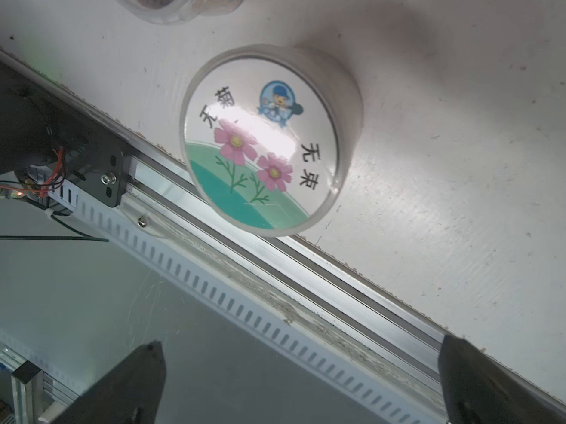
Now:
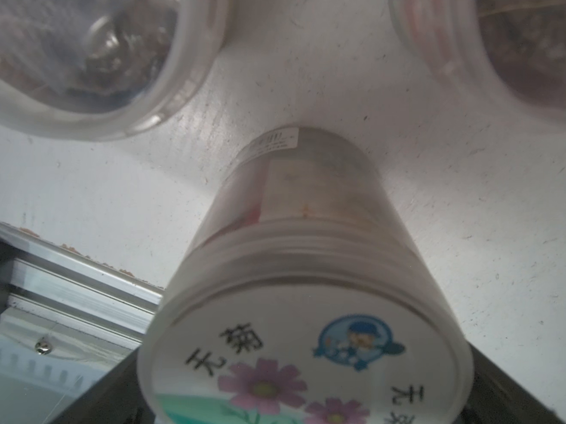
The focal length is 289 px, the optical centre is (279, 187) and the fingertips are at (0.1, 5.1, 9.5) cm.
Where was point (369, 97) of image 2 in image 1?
[340, 18]
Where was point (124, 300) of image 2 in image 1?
[189, 190]
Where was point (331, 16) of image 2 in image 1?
out of view
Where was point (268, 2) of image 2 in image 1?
out of view
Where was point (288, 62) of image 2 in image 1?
[285, 0]
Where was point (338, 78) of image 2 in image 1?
[318, 7]
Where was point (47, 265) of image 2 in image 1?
[148, 161]
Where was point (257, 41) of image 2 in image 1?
out of view
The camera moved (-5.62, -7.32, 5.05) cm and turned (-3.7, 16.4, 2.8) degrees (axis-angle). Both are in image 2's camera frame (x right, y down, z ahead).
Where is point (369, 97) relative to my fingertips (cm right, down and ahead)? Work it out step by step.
In image 1: (340, 18)
Lens distortion: small
Without the rotation = (340, 18) rotated by (3.7, -16.4, -2.8) degrees = (248, -6)
Shift in x = 248 − 369 = -121 px
Pixels from centre = 248 − 279 = -31 px
Depth = (focal length × move right − pixels from centre × move ahead) / shift = (289 × (-5.62) − (-31) × 5.05) / (-121) = (-1624.18 − (-156.55)) / (-121) = -1467.63 / (-121) = 12.1 cm
Right of the camera ≈ 3.7 cm
Down from the camera ≈ -3.5 cm
From the fingertips = (right, down, depth) − fingertips = (3.7, -3.5, 12.1) − (0.1, 5.1, 9.5) = (3.6, -8.6, 2.6) cm
Would the fingertips close on that exact spot? no
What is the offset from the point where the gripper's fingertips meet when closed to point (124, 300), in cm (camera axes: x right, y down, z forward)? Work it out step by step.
In image 1: (189, 190)
Lens distortion: small
Without the rotation = (189, 190) rotated by (3.7, -16.4, -2.8) degrees = (86, 178)
Shift in y = 178 − 300 = -122 px
Pixels from centre = 178 − 187 = -9 px
Depth = (focal length × move down − pixels from centre × move ahead) / shift = (289 × (-7.32) − (-9) × 5.05) / (-122) = (-2115.48 − (-45.45)) / (-122) = -2070.03 / (-122) = 17.0 cm
Right of the camera ≈ -9.2 cm
Down from the camera ≈ 6.2 cm
From the fingertips = (right, down, depth) − fingertips = (-9.2, 6.2, 17.0) − (0.1, 5.1, 9.5) = (-9.3, 1.1, 7.5) cm
Would the fingertips close on that exact spot? no
